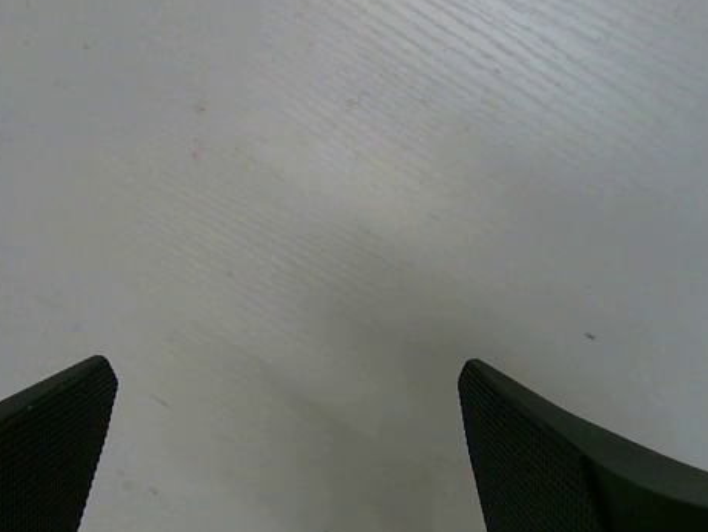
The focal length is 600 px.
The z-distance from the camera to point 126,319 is 30.1 centimetres.
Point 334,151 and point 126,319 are 13.6 centimetres apart.
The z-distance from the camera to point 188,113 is 28.1 centimetres.
